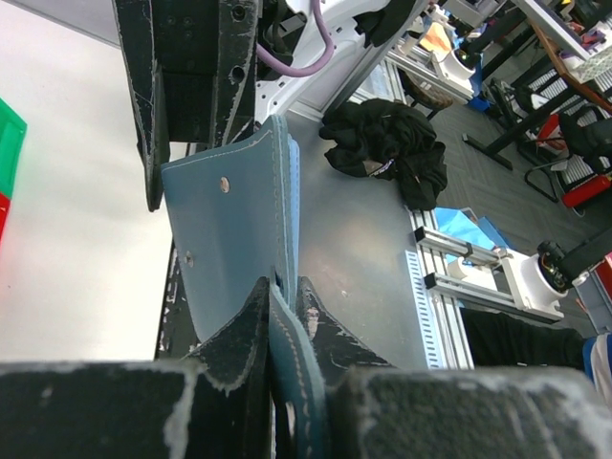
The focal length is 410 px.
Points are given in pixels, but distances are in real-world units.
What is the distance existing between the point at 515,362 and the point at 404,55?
3.175 feet

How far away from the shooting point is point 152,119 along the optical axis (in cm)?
23.0

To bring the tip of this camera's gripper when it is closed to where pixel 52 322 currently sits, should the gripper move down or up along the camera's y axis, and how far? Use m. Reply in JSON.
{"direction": "down", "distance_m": 0.087}

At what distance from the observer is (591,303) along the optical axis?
120.01 inches

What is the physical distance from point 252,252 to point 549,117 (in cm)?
405.3

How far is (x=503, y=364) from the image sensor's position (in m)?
0.997

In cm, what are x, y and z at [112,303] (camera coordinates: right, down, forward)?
(-24.0, 9.2, 50.0)

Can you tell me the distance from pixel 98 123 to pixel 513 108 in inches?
171.04

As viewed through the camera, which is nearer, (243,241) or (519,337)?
(243,241)

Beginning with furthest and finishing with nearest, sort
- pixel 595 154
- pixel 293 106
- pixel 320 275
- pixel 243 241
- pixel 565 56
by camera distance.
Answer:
pixel 595 154, pixel 565 56, pixel 293 106, pixel 320 275, pixel 243 241

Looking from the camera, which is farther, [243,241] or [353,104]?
[353,104]

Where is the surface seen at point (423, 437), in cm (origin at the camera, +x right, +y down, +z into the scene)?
(0.9, 1.5, 3.1)

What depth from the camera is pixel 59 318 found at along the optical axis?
461 mm

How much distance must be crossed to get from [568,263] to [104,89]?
3.216ft

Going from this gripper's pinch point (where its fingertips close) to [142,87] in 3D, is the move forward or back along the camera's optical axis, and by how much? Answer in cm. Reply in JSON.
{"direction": "forward", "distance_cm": 8.0}

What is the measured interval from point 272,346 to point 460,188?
3.043 m

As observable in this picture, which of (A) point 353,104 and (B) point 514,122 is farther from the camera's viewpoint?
(B) point 514,122

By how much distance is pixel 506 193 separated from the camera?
3288 millimetres

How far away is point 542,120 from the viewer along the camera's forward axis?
3414 millimetres

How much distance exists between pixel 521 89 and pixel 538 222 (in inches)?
62.10

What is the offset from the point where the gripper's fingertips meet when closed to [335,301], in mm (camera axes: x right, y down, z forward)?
(56, 101, 544)

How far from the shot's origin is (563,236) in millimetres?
3466

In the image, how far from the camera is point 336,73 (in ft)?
2.847

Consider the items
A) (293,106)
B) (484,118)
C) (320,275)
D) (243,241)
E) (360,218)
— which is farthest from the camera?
(484,118)

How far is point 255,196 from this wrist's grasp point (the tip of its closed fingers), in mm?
33

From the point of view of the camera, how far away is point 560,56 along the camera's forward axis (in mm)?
2892

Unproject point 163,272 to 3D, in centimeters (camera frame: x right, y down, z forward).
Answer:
(-19.6, 5.8, 55.8)
